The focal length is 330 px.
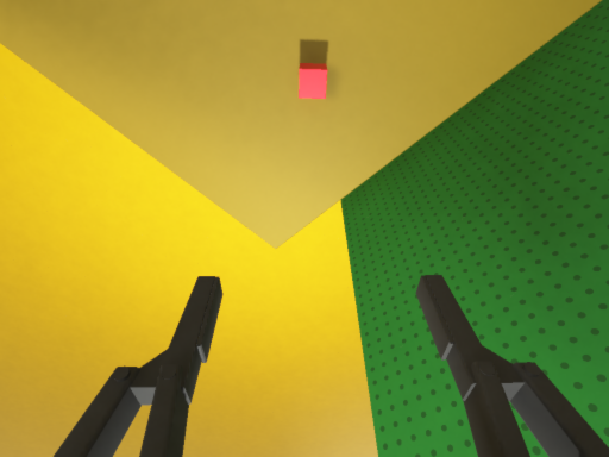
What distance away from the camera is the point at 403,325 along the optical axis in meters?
0.545

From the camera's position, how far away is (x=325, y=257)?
1476 millimetres

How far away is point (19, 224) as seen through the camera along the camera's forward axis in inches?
54.11

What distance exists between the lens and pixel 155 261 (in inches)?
58.98

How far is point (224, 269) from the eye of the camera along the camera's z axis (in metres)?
1.527

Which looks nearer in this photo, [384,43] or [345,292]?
[384,43]

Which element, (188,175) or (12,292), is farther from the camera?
(12,292)

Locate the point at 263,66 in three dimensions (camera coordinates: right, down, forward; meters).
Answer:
(-0.046, -0.181, 0.364)

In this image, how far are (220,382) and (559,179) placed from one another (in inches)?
87.10

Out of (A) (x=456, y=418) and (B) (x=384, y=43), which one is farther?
(A) (x=456, y=418)

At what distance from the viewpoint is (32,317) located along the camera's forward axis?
5.765ft

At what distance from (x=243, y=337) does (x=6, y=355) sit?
4.860ft

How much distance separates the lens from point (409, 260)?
623 mm

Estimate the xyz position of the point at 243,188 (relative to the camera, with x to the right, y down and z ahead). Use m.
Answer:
(-0.087, -0.056, 0.461)

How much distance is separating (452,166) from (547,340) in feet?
1.342

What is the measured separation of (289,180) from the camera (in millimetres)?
452

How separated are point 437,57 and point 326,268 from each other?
3.998 ft
